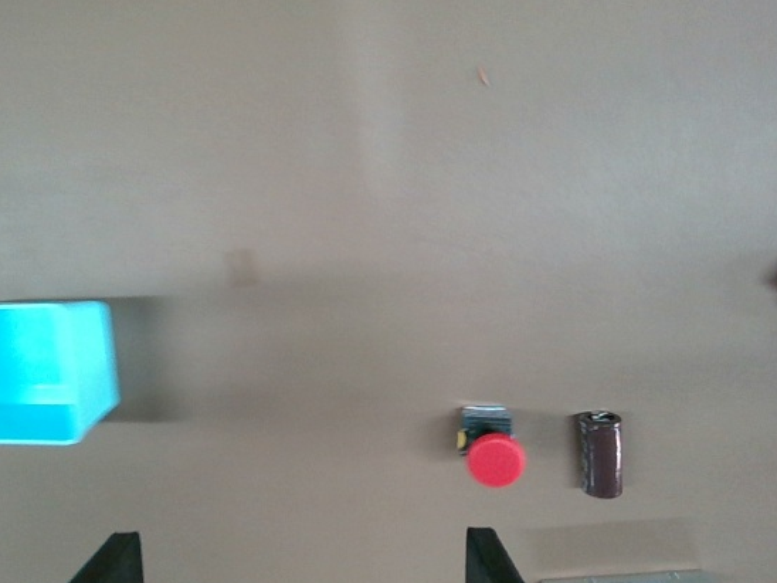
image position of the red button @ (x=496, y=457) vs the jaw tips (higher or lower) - Higher.
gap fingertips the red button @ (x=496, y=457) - 0.24m.
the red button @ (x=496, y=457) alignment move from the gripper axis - 0.11m to the right, 0.04m down.
